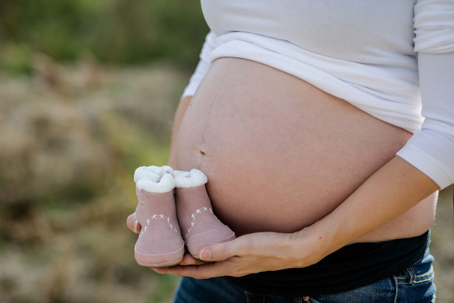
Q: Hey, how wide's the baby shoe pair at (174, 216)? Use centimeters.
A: 10.0 cm.
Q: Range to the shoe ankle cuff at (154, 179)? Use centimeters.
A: 50.6 cm.
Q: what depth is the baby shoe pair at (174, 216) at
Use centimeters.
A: 50.9 cm.
